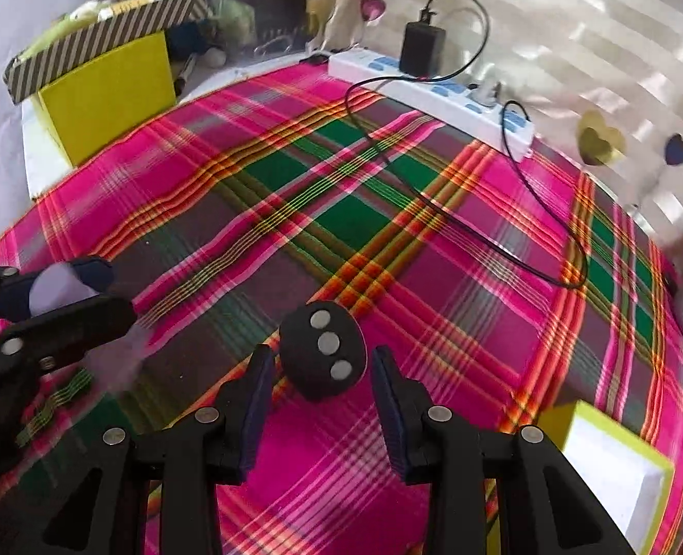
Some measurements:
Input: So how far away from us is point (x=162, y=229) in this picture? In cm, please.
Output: 19 centimetres
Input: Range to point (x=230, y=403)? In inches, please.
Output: 3 inches
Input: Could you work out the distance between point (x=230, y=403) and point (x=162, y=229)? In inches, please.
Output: 6 inches
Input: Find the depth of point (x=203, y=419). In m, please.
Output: 0.07 metres
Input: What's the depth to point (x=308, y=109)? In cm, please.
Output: 28 centimetres
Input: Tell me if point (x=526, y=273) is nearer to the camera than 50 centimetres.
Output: yes
